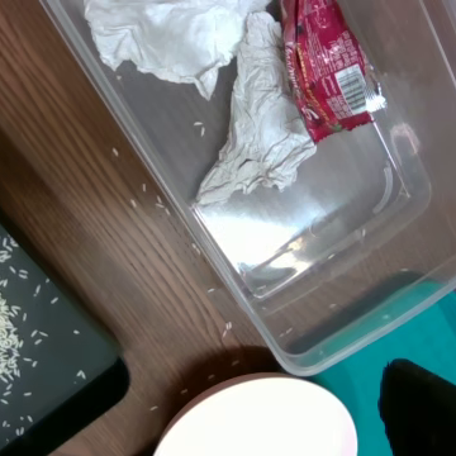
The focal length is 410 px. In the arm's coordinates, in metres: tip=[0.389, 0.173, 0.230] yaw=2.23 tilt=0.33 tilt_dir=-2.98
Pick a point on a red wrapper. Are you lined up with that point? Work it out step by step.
Red wrapper: pixel (327, 63)
Where the gripper would land: (137, 221)
Gap right in the image ≈ 0.128 m
Gap up in the image ≈ 0.115 m
Image right, in the arm's axes = (cos(yaw), sin(yaw)) = (cos(2.23), sin(2.23)) = (-0.612, 0.790)
Image up, in the arm's axes = (-sin(yaw), cos(yaw)) = (-0.790, -0.612)
Move = gap right × image right + gap up × image up = 0.128 × (-0.612, 0.790) + 0.115 × (-0.790, -0.612) = (-0.169, 0.031) m
New position = tip + move = (0.389, 0.173) + (-0.169, 0.031) = (0.220, 0.204) m
Length of the move = √((-0.169)² + 0.031²) = 0.172 m
Lined up (within 0.02 m)? 0.172 ≥ 0.02, so no
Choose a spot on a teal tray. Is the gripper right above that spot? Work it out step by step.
Teal tray: pixel (436, 341)
Where the gripper would land: (137, 221)
Gap right in the image ≈ 0.275 m
Gap up in the image ≈ -0.115 m
Image right, in the arm's axes = (cos(yaw), sin(yaw)) = (cos(2.23), sin(2.23)) = (-0.612, 0.790)
Image up, in the arm's axes = (-sin(yaw), cos(yaw)) = (-0.790, -0.612)
Move = gap right × image right + gap up × image up = 0.275 × (-0.612, 0.790) + (-0.115) × (-0.790, -0.612) = (-0.077, 0.288) m
New position = tip + move = (0.389, 0.173) + (-0.077, 0.288) = (0.312, 0.461) m
Length of the move = √((-0.077)² + 0.288²) = 0.298 m
Lined up (within 0.02 m)? 0.298 ≥ 0.02, so no
